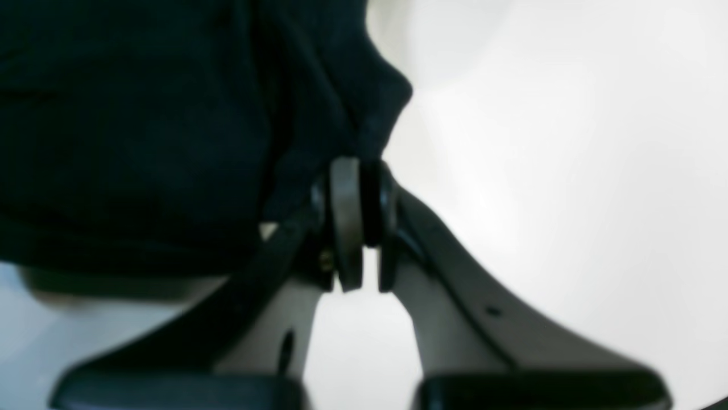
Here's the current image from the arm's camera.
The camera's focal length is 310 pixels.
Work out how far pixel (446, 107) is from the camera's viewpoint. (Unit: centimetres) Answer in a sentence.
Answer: From the lens, pixel (446, 107) is about 21.0 centimetres away.
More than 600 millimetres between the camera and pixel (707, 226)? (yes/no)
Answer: No
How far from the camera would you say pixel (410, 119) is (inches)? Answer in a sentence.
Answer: From where the picture was taken, pixel (410, 119) is about 8.2 inches away.
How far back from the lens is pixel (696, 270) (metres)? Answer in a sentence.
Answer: The estimated depth of pixel (696, 270) from the camera is 0.262 metres.
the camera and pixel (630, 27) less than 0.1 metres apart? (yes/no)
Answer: No
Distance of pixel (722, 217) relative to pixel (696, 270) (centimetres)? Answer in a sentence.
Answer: Measured in 3D, the distance from pixel (696, 270) to pixel (722, 217) is 4.9 centimetres.
